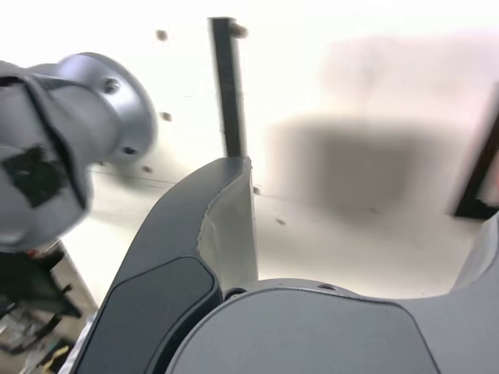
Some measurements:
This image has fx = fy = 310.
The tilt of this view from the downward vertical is 39°.
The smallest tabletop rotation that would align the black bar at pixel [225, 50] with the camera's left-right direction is 86°.
